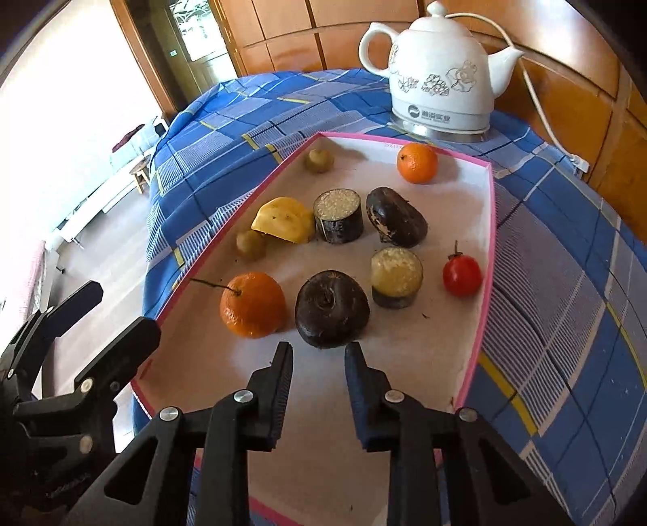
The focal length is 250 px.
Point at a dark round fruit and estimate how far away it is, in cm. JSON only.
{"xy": [331, 308], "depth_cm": 13.3}
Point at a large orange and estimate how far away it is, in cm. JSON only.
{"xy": [252, 304], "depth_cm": 13.5}
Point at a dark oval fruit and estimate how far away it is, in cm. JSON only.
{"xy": [396, 216], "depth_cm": 14.5}
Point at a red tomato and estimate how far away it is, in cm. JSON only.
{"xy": [461, 275], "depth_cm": 13.1}
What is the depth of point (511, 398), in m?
0.10
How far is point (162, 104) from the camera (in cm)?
157.0
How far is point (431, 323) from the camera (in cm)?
14.0
